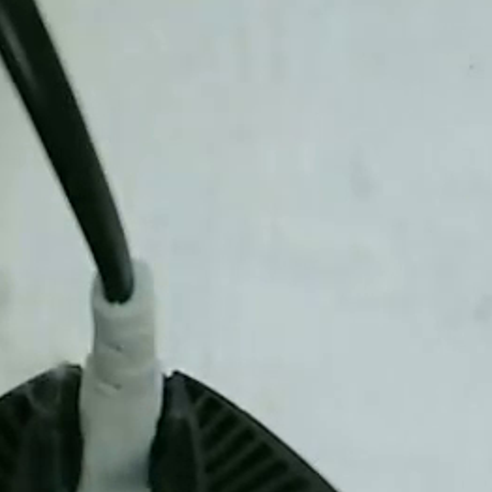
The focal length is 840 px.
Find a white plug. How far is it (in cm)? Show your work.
Pixel: (123, 346)
Edges: (80, 396), (160, 407)
Apparent span = √((160 − 80)² + (407 − 396)²) = 81 px
Real span ≈ 1.2 cm
Distance = focal length × real span / apparent span = 840 × 1.2 / 81 = 12.4 cm
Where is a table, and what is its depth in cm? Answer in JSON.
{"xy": [476, 124], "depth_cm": 18.9}
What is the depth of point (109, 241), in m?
0.106
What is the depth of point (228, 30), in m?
0.180
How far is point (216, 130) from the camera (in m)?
0.187
